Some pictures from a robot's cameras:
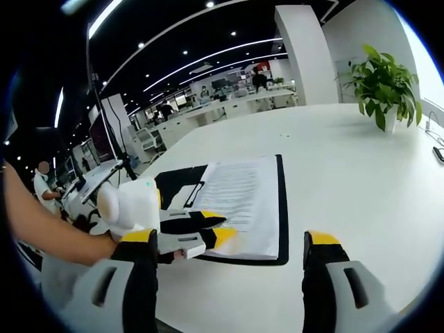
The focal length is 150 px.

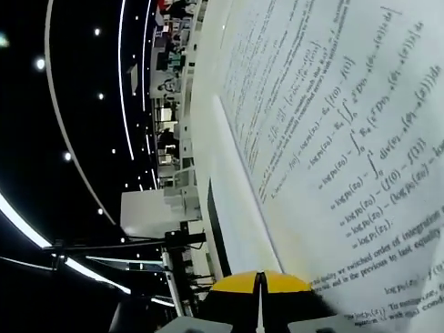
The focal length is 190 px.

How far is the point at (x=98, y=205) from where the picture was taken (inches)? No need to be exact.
That's 135 in.
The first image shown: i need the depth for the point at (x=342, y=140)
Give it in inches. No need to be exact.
15 in.
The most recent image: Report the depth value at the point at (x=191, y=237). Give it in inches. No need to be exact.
That's 25 in.
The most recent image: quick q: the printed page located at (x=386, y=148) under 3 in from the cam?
yes
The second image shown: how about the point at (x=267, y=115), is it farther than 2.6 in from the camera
yes
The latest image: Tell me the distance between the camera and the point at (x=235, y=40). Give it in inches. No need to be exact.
It's about 6 in away.
